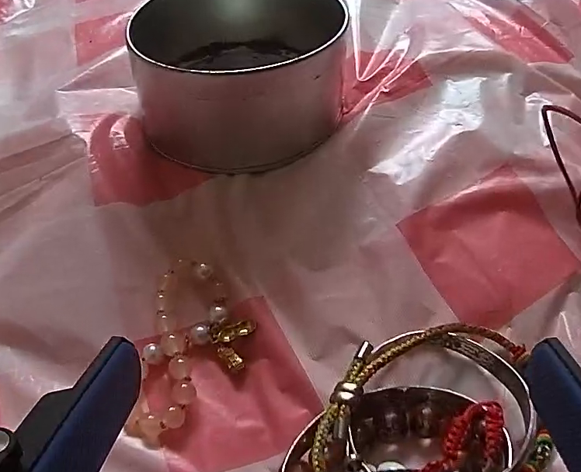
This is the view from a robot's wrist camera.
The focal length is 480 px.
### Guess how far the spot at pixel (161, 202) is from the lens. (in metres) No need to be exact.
Its depth is about 0.19 metres.

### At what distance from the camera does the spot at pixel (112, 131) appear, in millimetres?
I'd estimate 209 millimetres.

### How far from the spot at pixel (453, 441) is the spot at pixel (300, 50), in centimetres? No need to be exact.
Approximately 19 centimetres.

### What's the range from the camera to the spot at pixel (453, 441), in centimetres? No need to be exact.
I'd say 12 centimetres.

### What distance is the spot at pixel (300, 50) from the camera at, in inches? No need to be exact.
9 inches.

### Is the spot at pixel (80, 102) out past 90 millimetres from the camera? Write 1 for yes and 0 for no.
1

